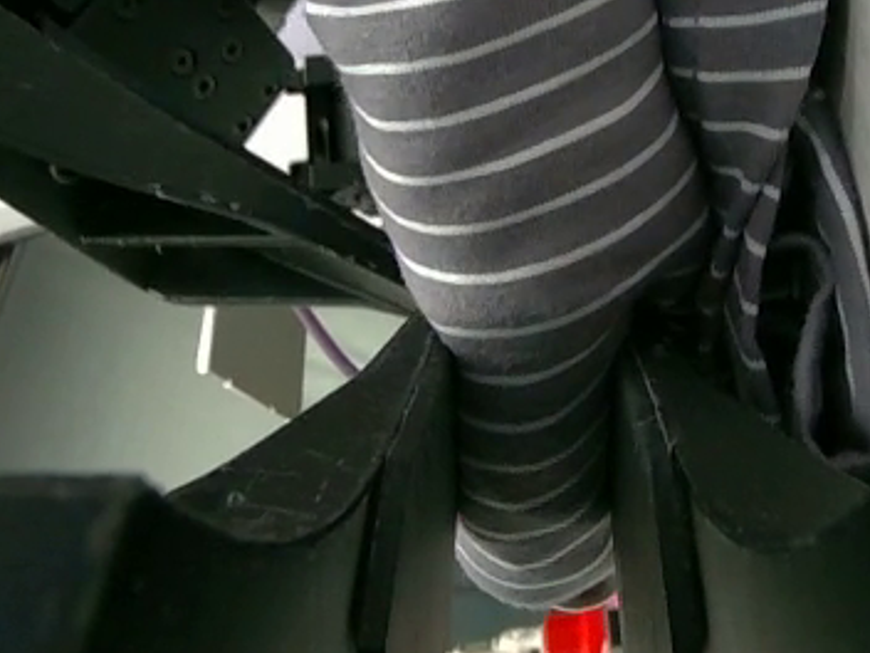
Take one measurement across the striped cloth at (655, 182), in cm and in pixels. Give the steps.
Physical size ≈ 5.3 cm
Opposite edges: (400, 254), (835, 132)
Size in the image = sqrt((835 - 400)^2 + (254 - 132)^2) = 452 px
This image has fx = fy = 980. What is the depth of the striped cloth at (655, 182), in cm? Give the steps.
Distance = focal length * physical size / size in the image = 980 * 5.3 / 452 = 11.5 cm
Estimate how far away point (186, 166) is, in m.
0.157
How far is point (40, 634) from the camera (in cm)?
3.0
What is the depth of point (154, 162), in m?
0.155
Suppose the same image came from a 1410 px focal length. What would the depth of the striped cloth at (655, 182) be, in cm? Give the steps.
Distance = focal length * physical size / size in the image = 1410 * 5.3 / 452 = 16.5 cm
